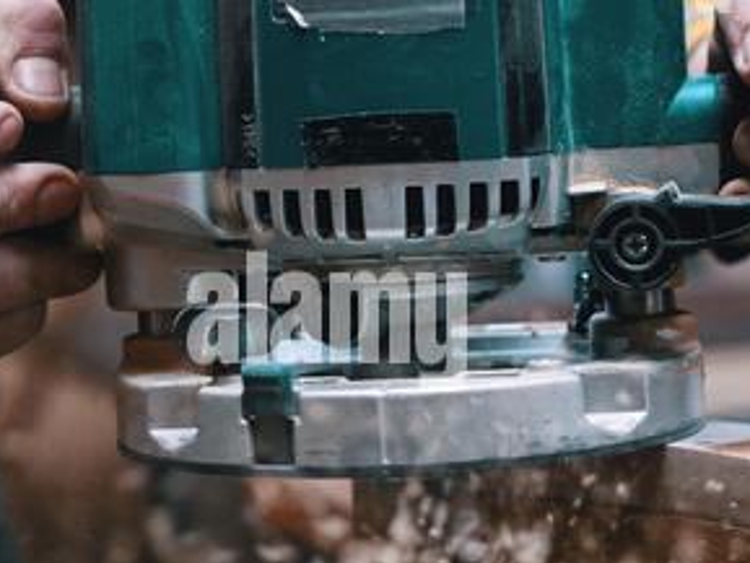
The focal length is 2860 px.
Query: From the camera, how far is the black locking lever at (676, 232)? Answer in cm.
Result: 80.0 centimetres
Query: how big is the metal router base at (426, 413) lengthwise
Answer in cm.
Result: 16.1 centimetres
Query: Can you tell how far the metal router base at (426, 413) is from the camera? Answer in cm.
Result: 78.9 centimetres
